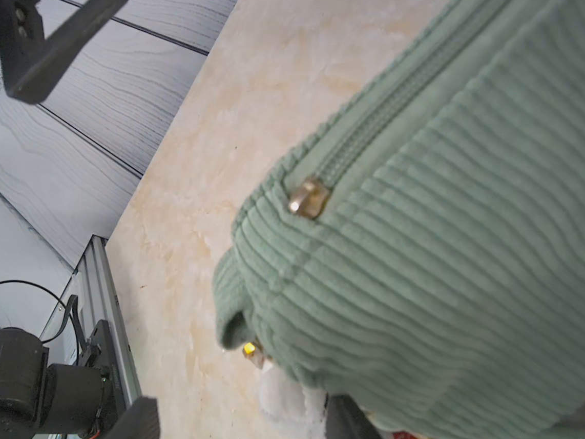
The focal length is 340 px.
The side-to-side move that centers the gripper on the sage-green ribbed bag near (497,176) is 2 inches right.
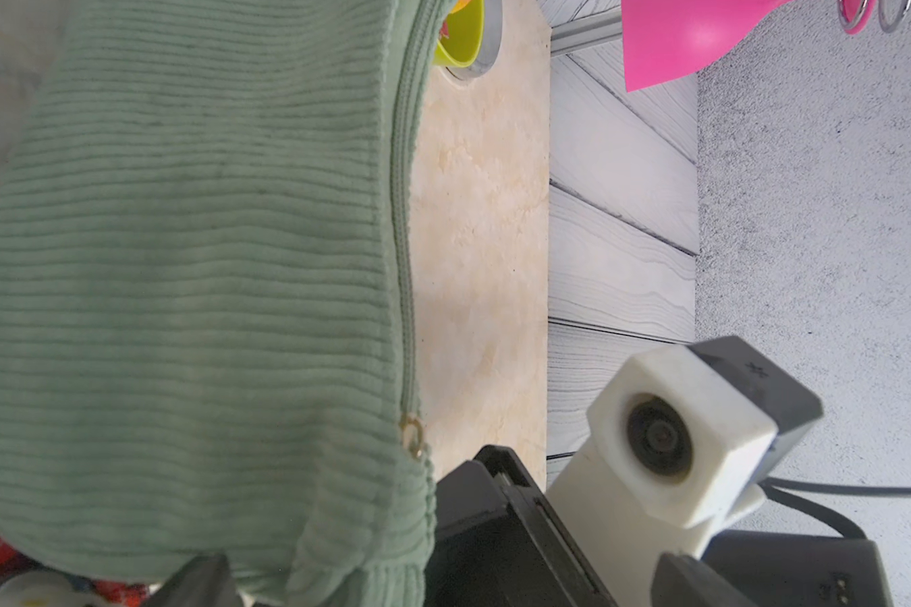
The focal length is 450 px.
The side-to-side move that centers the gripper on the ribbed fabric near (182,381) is 2 inches left.
